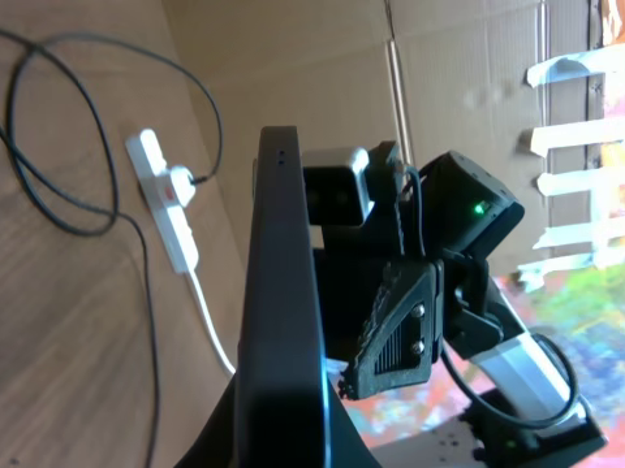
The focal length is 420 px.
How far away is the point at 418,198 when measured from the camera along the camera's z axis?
11.28 inches

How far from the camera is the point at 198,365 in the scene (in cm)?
61.4

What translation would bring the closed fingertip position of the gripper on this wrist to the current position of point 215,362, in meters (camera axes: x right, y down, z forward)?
(-0.155, 0.179, 0.598)

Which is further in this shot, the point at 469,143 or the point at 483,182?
the point at 469,143

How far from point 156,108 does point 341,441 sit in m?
0.706

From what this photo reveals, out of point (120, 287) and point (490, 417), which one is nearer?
point (120, 287)

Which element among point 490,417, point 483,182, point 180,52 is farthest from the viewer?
point 180,52

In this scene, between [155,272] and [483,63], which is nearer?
[155,272]

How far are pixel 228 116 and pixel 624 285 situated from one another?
3.489 ft

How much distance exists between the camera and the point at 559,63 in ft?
2.937

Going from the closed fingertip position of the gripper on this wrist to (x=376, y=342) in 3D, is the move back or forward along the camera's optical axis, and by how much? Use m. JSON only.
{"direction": "forward", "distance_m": 0.104}

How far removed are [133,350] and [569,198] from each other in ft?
3.256

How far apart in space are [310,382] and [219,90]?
928 mm

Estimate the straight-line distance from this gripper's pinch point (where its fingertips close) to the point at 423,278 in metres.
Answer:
0.147

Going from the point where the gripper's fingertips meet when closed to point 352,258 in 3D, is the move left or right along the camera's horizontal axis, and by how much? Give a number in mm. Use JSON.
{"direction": "right", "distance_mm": 30}

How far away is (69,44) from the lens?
45.0 cm

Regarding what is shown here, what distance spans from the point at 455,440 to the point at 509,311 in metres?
0.238

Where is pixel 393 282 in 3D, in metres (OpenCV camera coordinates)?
(0.043, 0.026, 0.227)

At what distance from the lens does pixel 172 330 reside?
554mm

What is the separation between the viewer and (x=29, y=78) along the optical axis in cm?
36.8

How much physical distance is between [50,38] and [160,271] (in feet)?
0.974

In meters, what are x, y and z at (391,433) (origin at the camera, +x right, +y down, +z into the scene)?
(0.207, 0.530, 1.131)

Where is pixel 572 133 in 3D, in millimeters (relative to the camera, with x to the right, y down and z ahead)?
(566, -221, 953)

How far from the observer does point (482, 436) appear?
49.2cm

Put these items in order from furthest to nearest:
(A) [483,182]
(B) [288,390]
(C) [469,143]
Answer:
(C) [469,143] → (A) [483,182] → (B) [288,390]

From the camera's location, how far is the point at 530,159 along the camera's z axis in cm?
97.2

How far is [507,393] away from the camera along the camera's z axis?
42.1cm
